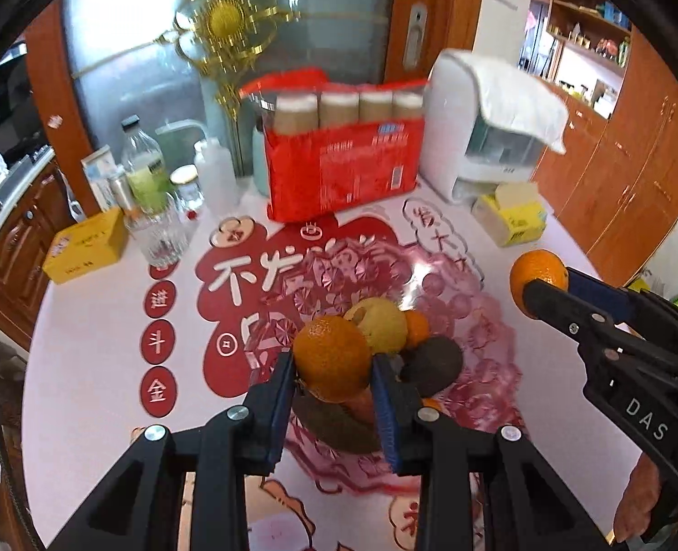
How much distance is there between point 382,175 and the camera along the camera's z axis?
0.448m

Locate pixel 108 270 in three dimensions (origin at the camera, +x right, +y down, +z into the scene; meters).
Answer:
(-0.391, -0.016, 0.357)

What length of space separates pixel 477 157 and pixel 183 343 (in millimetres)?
537

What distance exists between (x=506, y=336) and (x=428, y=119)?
411 mm

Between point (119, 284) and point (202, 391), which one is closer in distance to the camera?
point (202, 391)

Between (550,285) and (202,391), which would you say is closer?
(550,285)

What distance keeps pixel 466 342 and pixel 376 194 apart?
0.292 m

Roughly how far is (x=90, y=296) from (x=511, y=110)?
746mm

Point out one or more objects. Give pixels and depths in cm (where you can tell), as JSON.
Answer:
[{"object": "cloth", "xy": [518, 96], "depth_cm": 32.6}, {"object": "yellow box", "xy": [87, 245]}, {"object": "pink glass fruit bowl", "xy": [480, 346]}, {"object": "tissue box", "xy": [509, 219], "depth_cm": 42.6}, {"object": "yellow fruit", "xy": [381, 324], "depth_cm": 25.9}]

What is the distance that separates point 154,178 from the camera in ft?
1.213

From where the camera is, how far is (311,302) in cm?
30.7

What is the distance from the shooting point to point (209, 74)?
36.6cm

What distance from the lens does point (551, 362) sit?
1.034 feet

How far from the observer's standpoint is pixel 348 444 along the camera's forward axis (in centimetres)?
20.1

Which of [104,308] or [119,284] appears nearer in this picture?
[104,308]

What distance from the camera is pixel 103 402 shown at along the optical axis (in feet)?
0.759

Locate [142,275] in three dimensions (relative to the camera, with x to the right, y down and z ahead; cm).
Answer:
(-30.3, -0.3, 35.6)

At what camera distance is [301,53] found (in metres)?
0.388
